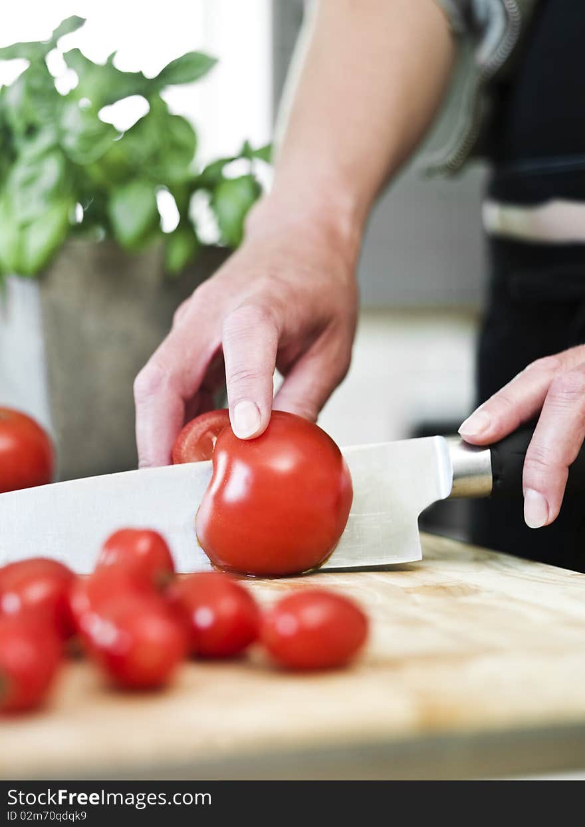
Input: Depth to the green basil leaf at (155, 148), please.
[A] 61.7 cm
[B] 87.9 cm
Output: [B]
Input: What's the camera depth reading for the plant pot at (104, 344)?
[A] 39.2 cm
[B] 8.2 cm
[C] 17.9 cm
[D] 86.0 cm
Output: [D]
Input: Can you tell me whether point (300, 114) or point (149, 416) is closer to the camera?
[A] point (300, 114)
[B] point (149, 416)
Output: [B]
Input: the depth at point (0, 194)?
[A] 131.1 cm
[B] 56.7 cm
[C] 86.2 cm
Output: [C]
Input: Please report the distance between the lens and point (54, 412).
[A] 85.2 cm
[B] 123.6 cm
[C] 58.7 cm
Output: [A]
